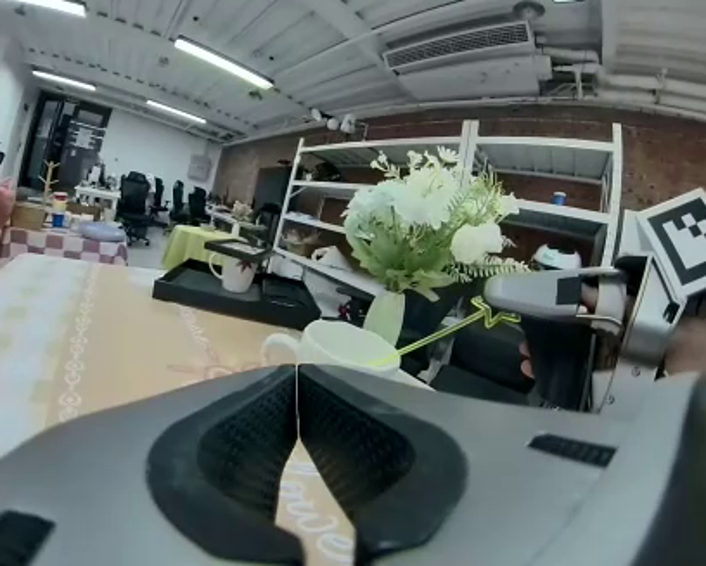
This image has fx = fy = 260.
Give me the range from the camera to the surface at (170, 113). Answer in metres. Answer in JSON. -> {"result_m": 3.483}
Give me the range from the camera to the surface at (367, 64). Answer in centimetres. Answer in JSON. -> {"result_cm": 232.7}
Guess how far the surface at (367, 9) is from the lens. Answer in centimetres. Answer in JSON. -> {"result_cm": 152.1}
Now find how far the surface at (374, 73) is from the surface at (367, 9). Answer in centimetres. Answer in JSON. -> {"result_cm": 97.6}
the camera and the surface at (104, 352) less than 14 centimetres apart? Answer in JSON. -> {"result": false}
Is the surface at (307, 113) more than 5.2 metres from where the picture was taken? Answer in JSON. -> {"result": false}
